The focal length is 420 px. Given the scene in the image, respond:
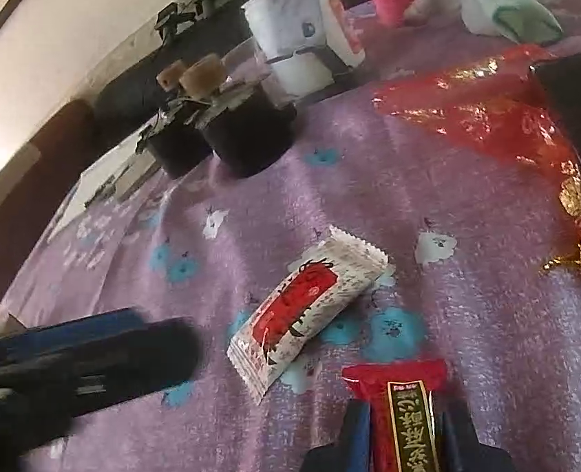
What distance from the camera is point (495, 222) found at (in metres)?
0.157

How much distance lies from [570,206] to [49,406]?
175 mm

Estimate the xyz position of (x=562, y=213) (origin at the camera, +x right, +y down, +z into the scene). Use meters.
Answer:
(0.103, -0.012, 0.140)

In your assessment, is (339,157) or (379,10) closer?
(339,157)

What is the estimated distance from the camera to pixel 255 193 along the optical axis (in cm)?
28.0

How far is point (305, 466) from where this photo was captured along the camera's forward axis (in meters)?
0.086

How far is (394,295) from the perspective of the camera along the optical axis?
0.158 meters

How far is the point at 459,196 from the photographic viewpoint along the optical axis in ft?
0.583

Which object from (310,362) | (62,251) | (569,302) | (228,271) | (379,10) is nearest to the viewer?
(569,302)

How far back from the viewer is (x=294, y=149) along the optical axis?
0.964ft

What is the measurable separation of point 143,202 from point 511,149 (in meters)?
0.348

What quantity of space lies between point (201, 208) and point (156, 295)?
0.078 meters

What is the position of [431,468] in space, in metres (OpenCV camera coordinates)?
(0.035, 0.060, 0.094)

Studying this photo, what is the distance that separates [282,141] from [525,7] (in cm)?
20.0

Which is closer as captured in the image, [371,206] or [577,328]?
[577,328]

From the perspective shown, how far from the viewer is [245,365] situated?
0.174 meters

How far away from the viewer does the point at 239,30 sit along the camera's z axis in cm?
138.0

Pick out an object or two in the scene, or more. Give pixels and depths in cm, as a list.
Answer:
- red wrapper (482, 111): 17.9 cm
- white cup (302, 75): 34.4 cm
- red bar (412, 459): 9.7 cm
